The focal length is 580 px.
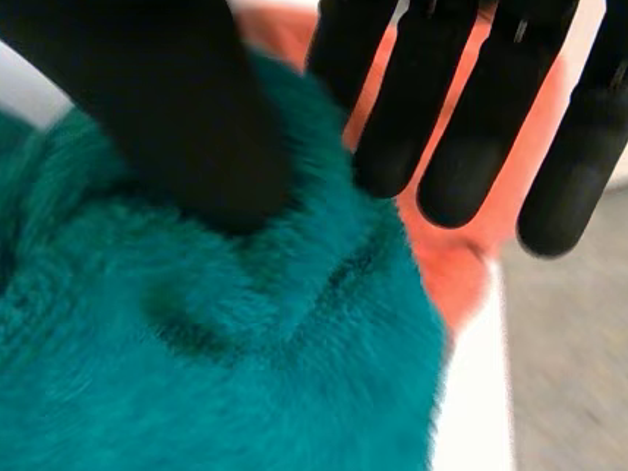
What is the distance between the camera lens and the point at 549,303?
2.571 feet

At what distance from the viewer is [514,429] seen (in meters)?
0.697

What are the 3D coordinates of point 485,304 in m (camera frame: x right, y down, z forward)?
(0.218, 0.089, 0.717)

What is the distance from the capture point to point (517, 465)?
0.668 metres

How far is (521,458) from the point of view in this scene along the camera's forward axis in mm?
672

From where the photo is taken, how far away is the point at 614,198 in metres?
0.839

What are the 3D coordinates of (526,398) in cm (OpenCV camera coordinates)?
(27.3, 21.0, 71.6)

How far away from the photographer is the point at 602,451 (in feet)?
2.069

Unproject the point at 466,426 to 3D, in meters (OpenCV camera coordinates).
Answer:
(0.141, 0.177, 0.520)

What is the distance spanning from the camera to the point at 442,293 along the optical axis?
0.432 m

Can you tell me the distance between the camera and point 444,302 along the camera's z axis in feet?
1.419

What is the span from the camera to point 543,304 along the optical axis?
0.787 m
